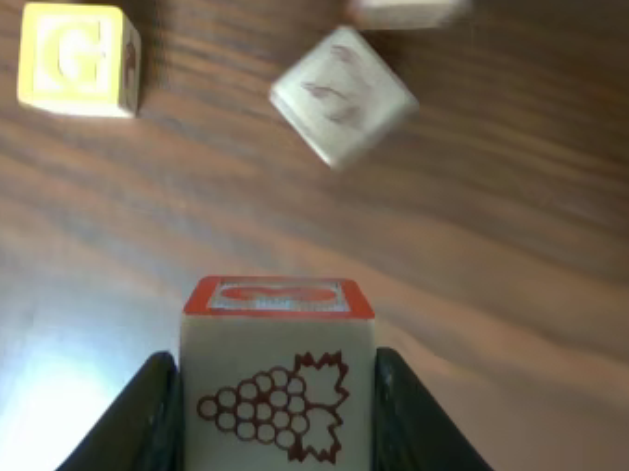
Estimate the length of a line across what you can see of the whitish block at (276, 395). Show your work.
Actual size ≈ 2.7 cm
Endpoints: (185, 393), (372, 398)
Size in the image = √((372 − 185)² + (398 − 393)²) = 187 px
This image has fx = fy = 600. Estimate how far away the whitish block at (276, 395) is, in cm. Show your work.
Depth = focal length × actual size ÷ size in the image = 600 × 2.7 ÷ 187 = 8.7 cm
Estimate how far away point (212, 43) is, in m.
0.210
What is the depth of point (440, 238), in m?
0.211
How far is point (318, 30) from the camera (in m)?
0.211
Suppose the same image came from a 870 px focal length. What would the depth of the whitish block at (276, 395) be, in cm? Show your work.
Depth = focal length × actual size ÷ size in the image = 870 × 2.7 ÷ 187 = 12.6 cm
